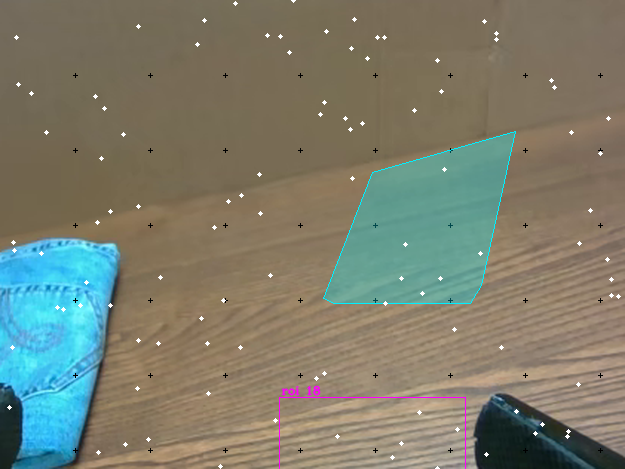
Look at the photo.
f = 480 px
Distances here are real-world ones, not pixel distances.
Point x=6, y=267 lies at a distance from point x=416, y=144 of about 496 millimetres.
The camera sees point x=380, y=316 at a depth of 375 millimetres.
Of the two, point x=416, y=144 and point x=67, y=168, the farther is point x=416, y=144.
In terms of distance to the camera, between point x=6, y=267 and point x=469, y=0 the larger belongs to point x=469, y=0.
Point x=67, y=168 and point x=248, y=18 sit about 273 millimetres from each other.
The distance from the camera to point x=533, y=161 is 586 millimetres.
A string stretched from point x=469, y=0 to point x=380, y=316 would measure 407 millimetres.
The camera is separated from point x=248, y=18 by 520 millimetres.
